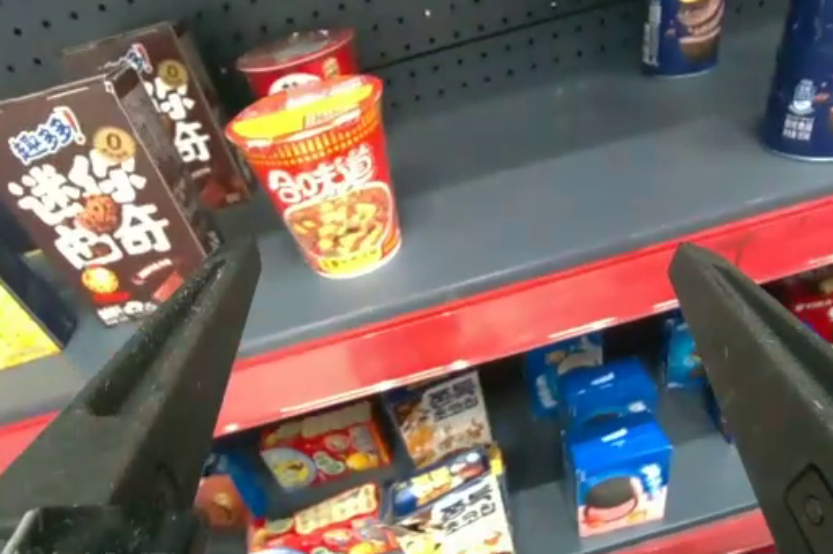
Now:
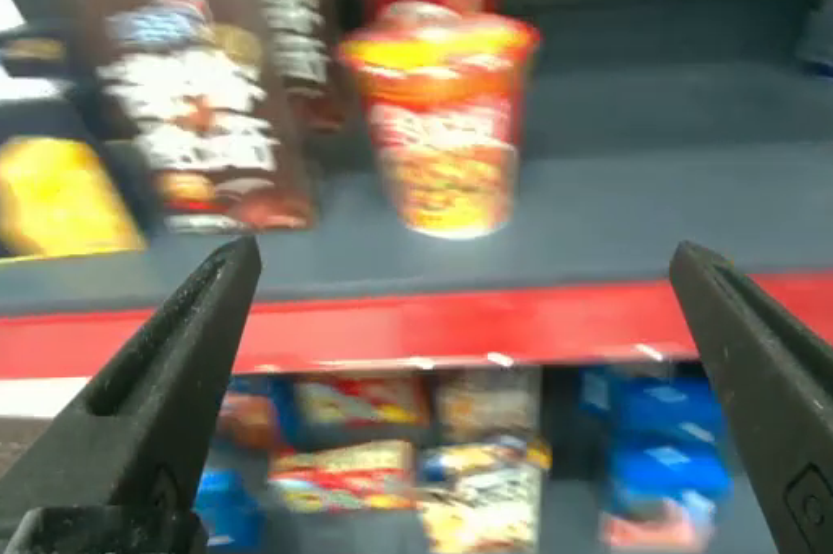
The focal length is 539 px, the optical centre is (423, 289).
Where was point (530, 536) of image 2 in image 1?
[506, 545]
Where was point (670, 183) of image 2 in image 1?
[541, 189]
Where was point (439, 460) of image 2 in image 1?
[408, 492]
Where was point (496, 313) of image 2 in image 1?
[408, 335]
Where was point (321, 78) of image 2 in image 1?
[206, 157]
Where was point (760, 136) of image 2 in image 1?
[612, 133]
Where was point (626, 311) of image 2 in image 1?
[521, 307]
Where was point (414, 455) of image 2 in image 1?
[382, 495]
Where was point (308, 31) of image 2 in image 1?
[184, 116]
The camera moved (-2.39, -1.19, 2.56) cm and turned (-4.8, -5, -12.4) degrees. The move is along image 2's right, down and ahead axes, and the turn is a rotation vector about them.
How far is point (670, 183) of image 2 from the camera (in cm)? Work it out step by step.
Same point in image 1: (541, 189)
Lens distortion: small
With the camera's turn undone = (541, 189) rotated by (4.8, 5, 12.4) degrees = (618, 173)
Parallax in x = 618 - 670 = -52 px
Pixels from centre = 618 - 423 = 195 px
Depth = (focal length · move right - pixels from centre · move ahead) / parallax = (539 · (-2.39) - 195 · 2.56) / (-52) = (-1288.21 - 499.2) / (-52) = -1787.41 / (-52) = 34.4 cm
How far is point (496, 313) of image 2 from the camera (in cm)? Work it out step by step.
Same point in image 1: (408, 335)
Lens distortion: small
With the camera's turn undone = (408, 335) rotated by (4.8, 5, 12.4) degrees = (450, 291)
Parallax in x = 450 - 496 = -46 px
Pixels from centre = 450 - 423 = 27 px
Depth = (focal length · move right - pixels from centre · move ahead) / parallax = (539 · (-2.39) - 27 · 2.56) / (-46) = (-1288.21 - 69.12) / (-46) = -1357.33 / (-46) = 29.5 cm
